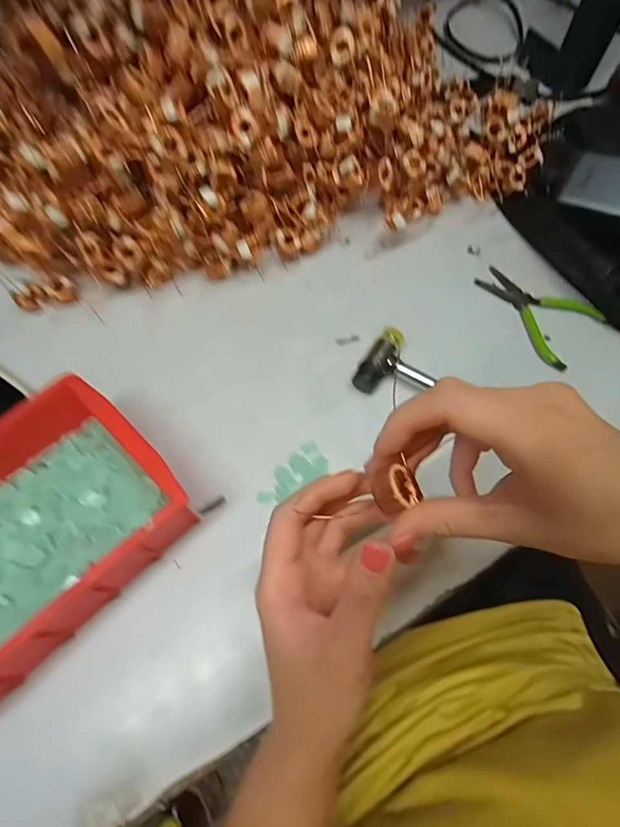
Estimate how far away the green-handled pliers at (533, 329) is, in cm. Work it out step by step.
Edge pixels: (475, 280), (605, 323)
True size parallel to the image plane ≈ 13.0 cm
Size in pixels = √((605 - 475)² + (323 - 280)²) = 137 px
Focal length ≈ 420 px
Depth = focal length · true size / size in pixels = 420 · 13.0 / 137 = 39.9 cm
